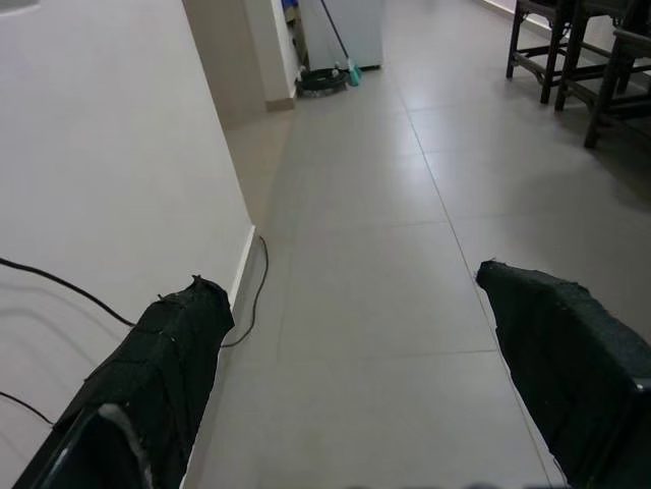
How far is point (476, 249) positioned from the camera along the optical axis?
1.277 meters

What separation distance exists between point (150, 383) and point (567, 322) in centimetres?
7.2

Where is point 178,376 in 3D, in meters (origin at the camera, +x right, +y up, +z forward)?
(-0.028, -0.023, 0.074)

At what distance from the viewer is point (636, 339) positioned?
7.1 cm

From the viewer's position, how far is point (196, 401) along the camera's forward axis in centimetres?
8.5

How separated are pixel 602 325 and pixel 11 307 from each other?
0.594m

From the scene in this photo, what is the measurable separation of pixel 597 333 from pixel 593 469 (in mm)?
23

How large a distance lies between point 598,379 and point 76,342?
0.659 metres

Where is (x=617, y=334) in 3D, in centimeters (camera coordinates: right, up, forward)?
(4.7, -1.4, 6.8)

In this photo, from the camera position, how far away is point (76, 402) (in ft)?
0.214

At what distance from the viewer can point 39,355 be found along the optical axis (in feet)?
1.699

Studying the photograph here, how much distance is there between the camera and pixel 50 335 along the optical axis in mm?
535

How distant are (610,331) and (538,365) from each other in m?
0.018

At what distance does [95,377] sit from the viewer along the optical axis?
68 mm

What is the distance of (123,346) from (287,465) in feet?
3.075

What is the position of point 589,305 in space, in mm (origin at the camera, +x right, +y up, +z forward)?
(46, -10, 75)

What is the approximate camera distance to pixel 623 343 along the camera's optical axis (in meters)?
0.066

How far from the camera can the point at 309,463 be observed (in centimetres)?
89.4
